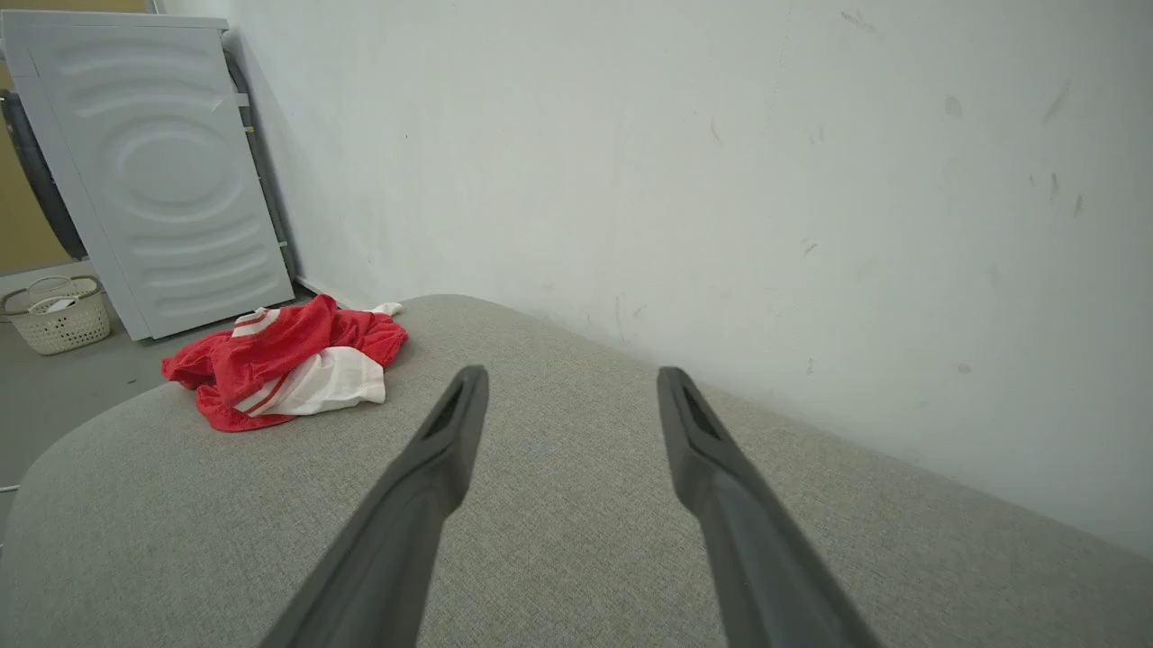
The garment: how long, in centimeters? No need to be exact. 22 centimeters.
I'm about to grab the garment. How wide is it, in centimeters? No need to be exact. 10 centimeters.
